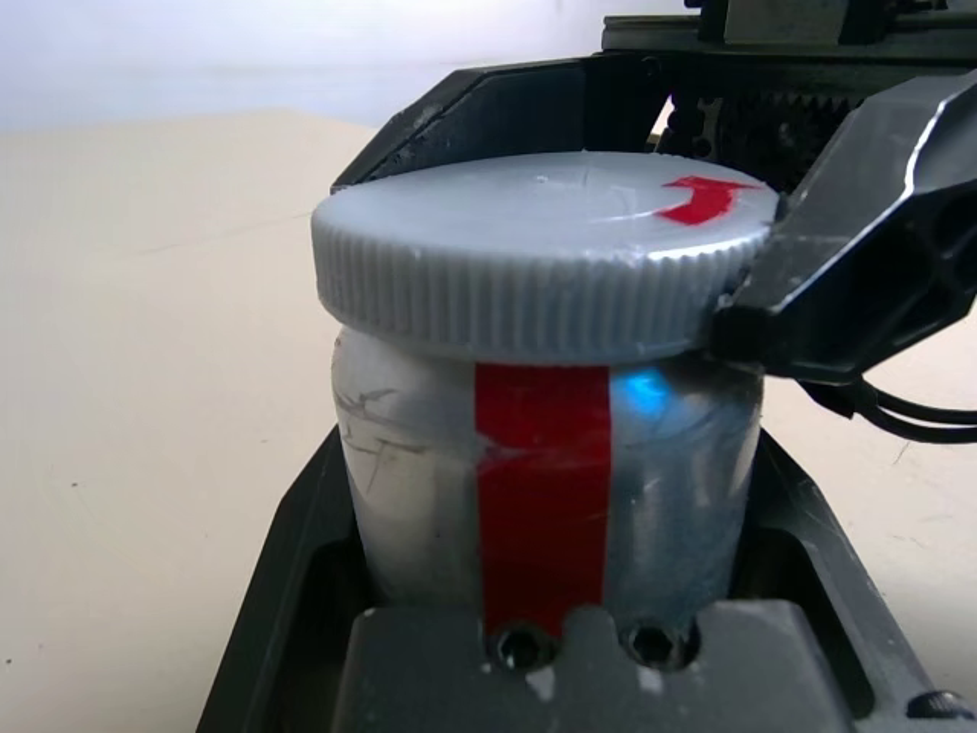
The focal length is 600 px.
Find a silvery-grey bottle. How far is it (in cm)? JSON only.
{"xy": [541, 460], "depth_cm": 6.5}
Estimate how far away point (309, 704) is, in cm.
6.9
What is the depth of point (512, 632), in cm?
6.3
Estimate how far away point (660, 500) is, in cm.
6.8
